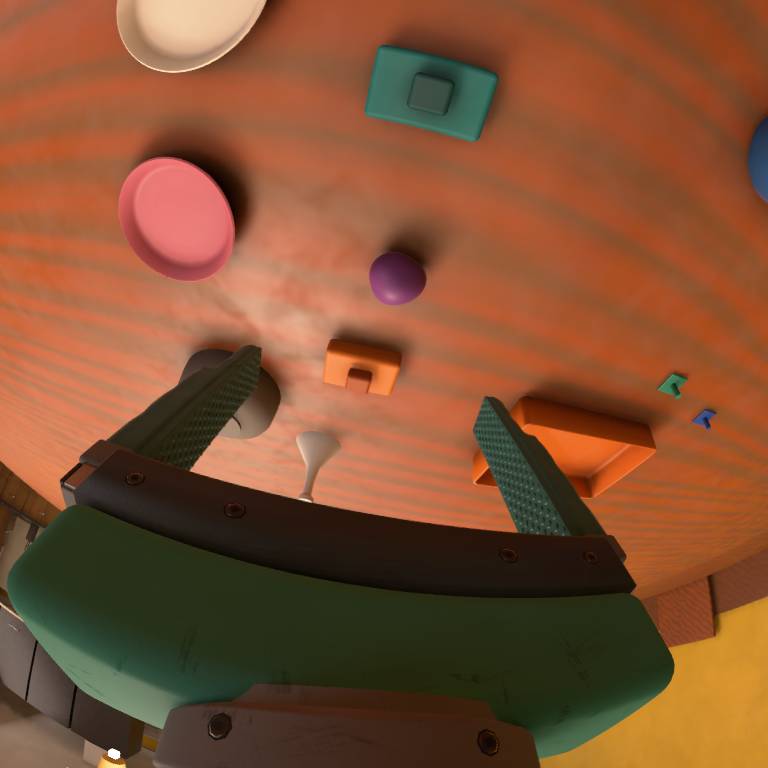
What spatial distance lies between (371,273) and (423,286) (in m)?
0.034

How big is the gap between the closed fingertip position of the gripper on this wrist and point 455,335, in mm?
110

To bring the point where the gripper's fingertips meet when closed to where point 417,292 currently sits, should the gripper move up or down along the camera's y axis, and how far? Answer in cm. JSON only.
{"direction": "up", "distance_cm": 6.1}

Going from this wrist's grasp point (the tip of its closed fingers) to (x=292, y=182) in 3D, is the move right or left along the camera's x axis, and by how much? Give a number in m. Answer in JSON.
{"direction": "left", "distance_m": 0.050}

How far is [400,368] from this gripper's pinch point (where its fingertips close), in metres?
0.119

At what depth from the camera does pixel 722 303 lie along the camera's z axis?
0.215m

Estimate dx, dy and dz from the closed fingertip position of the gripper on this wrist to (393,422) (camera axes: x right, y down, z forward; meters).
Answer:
(0.017, 0.037, 0.180)

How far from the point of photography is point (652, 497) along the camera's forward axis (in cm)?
49.1

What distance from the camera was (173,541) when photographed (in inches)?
2.16

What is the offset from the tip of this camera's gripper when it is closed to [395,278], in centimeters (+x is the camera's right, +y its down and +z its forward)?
(1.4, -6.8, 1.1)

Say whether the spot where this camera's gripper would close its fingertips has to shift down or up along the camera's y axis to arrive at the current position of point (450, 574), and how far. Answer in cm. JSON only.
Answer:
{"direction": "down", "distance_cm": 3.3}

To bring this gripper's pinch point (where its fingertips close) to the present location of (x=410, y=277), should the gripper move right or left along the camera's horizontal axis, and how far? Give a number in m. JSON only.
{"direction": "right", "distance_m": 0.024}

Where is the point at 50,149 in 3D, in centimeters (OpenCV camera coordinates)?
(-26.8, -18.8, 16.6)

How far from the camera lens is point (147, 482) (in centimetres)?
6.6

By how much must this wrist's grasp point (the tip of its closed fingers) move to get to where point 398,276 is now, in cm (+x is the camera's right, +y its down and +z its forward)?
(1.6, -6.9, 1.1)

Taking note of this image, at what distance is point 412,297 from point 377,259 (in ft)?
0.108

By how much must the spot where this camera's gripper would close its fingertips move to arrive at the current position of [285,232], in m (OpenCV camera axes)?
(-0.060, -0.107, 0.024)

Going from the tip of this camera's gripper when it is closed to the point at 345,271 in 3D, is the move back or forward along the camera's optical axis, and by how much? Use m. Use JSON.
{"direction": "forward", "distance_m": 0.045}

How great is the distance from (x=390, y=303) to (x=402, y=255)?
0.105ft

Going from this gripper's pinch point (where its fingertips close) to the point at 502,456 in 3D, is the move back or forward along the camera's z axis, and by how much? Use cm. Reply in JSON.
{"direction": "back", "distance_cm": 4.1}
